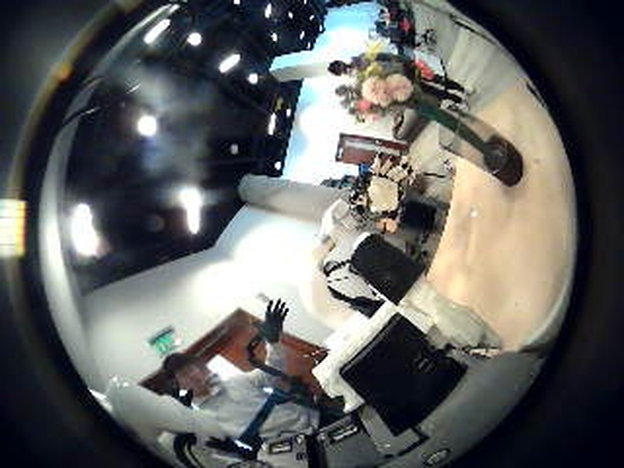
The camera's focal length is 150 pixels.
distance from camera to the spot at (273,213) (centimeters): 316
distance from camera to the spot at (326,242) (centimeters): 59
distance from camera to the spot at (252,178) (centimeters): 299
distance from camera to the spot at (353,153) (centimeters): 343
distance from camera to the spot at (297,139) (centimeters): 405
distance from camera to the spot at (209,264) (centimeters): 216
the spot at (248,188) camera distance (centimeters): 295
